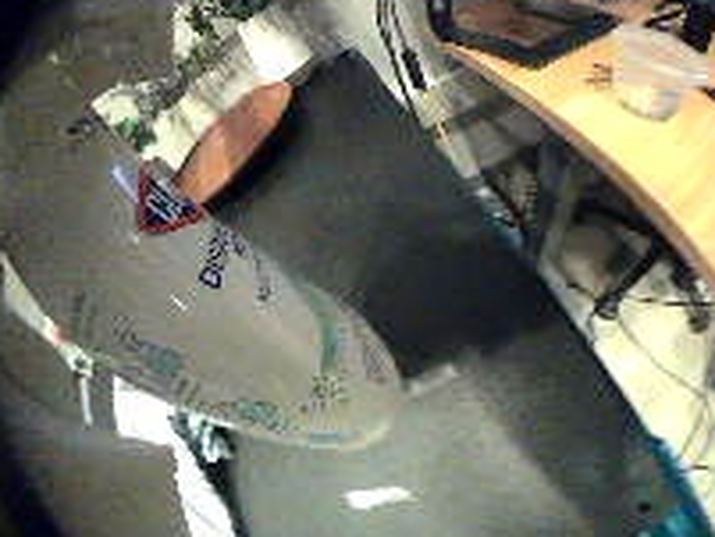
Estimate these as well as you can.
(1) Estimate the camera's range to the surface at (x=464, y=446). Report lengths in millimeters.
Solution: 146mm
(2) Estimate the camera's range to the surface at (x=560, y=158). Report lengths in millimeters.
Solution: 337mm
(3) Estimate the camera's range to the surface at (x=261, y=147). Report lengths in millimeters.
Solution: 342mm
